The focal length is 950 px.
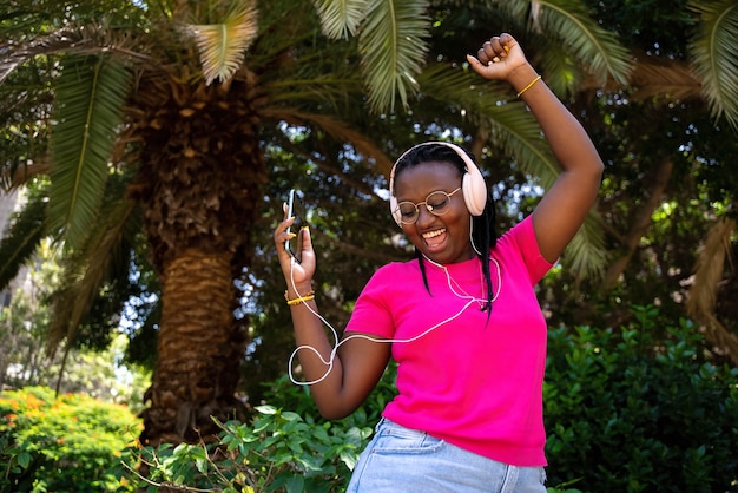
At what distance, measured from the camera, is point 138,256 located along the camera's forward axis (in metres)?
11.2

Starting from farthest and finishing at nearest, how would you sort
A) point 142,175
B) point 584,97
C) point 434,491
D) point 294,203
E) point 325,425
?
point 584,97 > point 142,175 > point 325,425 > point 294,203 > point 434,491

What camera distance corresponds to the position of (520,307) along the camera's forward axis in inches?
90.8

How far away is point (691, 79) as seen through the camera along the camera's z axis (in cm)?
863

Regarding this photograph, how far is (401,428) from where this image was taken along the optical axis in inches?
88.3

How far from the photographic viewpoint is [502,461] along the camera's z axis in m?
2.17

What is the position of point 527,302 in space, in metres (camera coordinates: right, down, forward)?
(0.39, 0.14, 2.34)

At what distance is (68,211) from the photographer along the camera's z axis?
21.4 ft

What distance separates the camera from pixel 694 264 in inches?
420

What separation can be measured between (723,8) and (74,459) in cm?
665

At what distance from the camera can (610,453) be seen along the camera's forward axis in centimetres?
514

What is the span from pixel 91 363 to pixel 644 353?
2389 cm

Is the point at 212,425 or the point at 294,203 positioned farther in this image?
the point at 212,425

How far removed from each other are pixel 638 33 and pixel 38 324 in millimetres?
13127

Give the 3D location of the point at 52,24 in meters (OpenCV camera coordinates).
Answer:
(-2.47, -1.73, 7.42)

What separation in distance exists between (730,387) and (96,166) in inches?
174

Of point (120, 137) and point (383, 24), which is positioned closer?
point (383, 24)

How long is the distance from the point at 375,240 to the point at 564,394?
231 inches

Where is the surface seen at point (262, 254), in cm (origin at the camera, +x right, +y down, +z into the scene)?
(-125, 9, 1117)

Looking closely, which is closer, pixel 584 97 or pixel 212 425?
pixel 212 425

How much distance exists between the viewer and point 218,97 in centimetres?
777

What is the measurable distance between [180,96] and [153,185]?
0.79m

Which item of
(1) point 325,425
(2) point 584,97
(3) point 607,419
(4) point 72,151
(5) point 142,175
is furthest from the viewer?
(2) point 584,97
